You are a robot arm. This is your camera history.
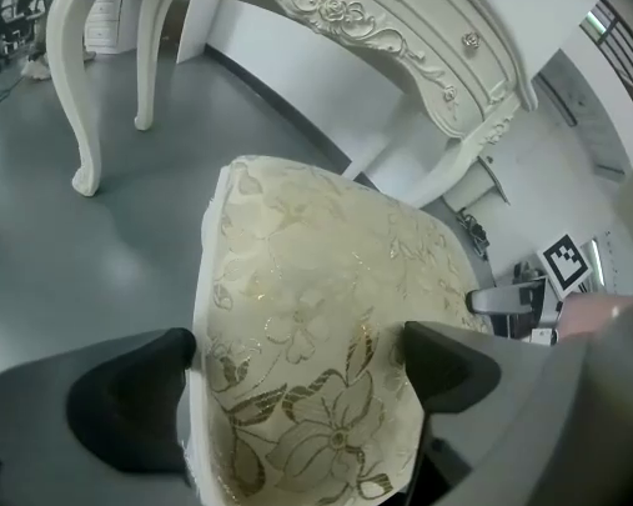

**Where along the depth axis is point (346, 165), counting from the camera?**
101.3 centimeters.

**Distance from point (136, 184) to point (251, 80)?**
121.5 centimeters.

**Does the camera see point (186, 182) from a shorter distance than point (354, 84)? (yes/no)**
Yes.

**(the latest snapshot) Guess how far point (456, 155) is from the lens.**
39.8 centimeters.

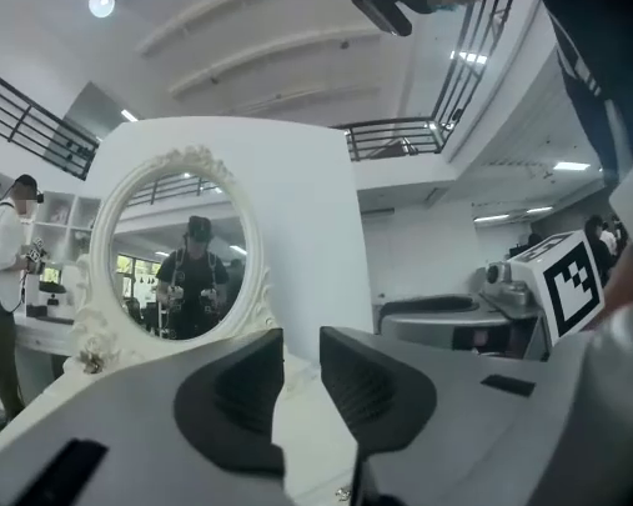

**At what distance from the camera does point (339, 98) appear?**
376.1 centimeters.

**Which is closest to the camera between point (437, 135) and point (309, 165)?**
Point (309, 165).

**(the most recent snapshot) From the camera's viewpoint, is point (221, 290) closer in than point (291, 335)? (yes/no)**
Yes.

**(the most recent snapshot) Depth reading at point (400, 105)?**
327.2 centimeters.

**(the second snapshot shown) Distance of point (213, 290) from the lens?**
62.3 centimeters.

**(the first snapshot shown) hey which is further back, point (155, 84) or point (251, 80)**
Point (251, 80).

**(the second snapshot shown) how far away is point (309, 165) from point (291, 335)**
92.8 centimeters.

